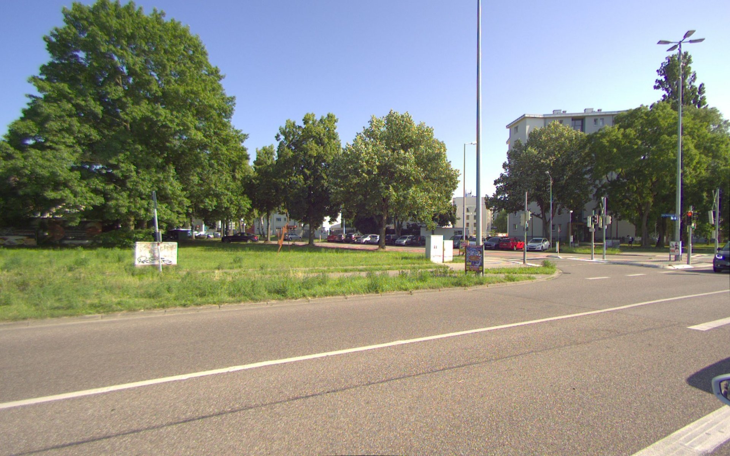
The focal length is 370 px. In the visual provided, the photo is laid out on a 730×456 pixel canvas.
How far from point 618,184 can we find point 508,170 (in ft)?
50.8

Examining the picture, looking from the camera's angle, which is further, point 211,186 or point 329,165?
point 211,186

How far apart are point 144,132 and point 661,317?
34.2 metres

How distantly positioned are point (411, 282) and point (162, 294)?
6.33 m

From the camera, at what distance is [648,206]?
48.6 metres

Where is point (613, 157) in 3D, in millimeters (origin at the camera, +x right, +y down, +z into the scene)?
(29183, -8352, 44463)

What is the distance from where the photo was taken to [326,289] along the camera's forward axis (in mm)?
9269

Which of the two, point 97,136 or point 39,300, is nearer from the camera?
point 39,300

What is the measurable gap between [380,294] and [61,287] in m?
7.16

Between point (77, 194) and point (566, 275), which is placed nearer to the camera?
point (566, 275)

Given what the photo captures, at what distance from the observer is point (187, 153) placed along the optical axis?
38.0m

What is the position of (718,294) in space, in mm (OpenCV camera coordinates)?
(9129, 1592, 9736)

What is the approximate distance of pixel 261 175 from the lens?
4056 centimetres

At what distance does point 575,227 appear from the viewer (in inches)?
2677

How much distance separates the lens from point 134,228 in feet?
112

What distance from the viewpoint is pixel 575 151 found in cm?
4966

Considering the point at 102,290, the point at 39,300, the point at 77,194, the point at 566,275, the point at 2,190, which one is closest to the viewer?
the point at 39,300

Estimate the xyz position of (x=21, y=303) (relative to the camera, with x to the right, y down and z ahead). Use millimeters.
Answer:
(-6341, 1283, 6864)

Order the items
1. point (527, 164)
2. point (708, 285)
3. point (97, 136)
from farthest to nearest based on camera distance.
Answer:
point (527, 164) → point (97, 136) → point (708, 285)

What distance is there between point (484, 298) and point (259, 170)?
35570 millimetres

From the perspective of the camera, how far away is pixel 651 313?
7361 mm

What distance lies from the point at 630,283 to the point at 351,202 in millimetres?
25836

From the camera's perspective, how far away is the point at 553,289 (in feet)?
34.9
